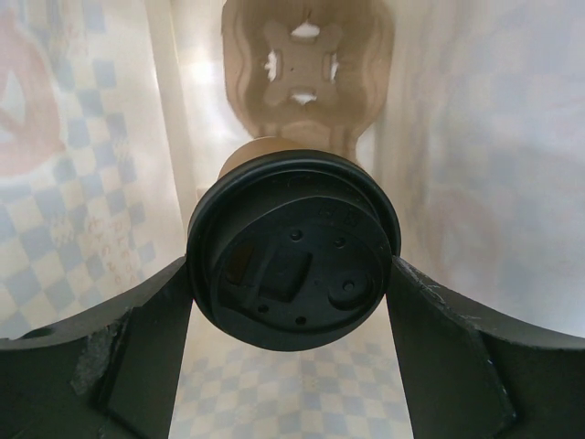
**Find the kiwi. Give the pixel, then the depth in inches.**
not found

**Locate the takeout coffee with one point.**
(x=294, y=251)

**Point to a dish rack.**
can't see any dish rack

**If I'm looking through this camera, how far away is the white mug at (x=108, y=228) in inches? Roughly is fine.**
white mug not visible

